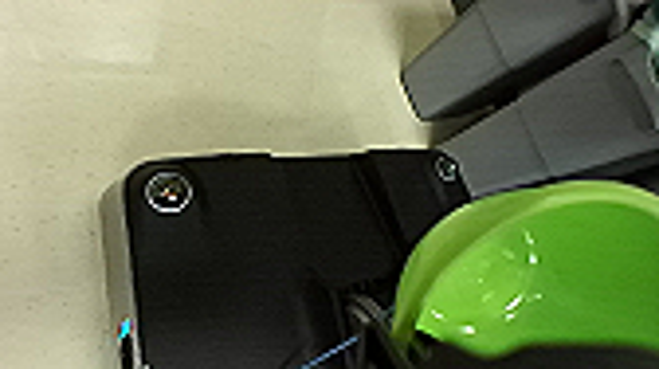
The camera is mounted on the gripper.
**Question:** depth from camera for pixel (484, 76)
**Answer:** roughly 0.996m

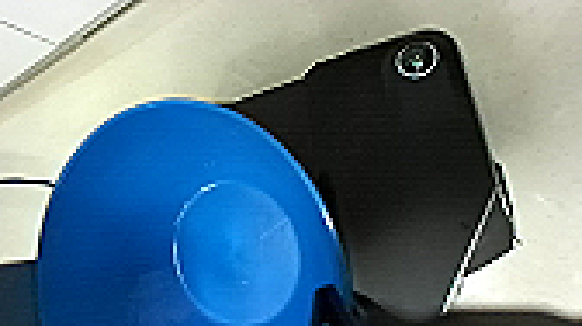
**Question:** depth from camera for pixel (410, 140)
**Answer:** roughly 0.418m

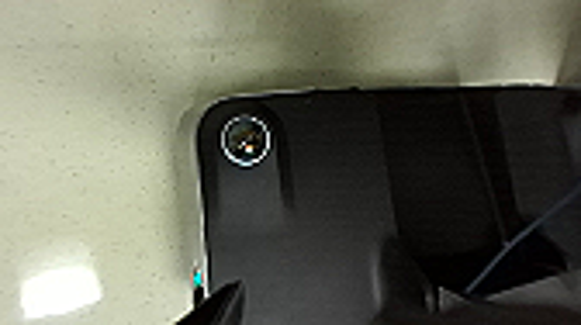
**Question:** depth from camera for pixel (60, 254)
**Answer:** roughly 0.556m

